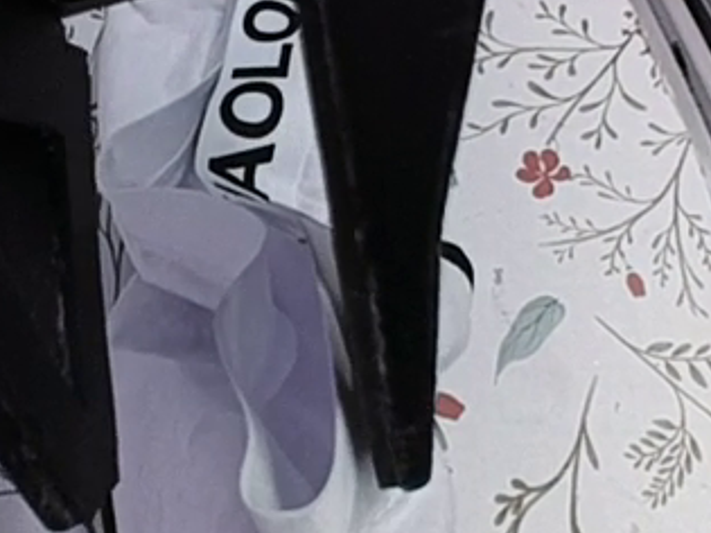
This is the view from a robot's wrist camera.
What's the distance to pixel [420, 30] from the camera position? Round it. 6 cm.
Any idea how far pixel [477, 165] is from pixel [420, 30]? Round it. 19 cm.
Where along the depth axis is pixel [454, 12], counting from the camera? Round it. 6 cm.
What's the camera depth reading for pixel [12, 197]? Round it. 10 cm.
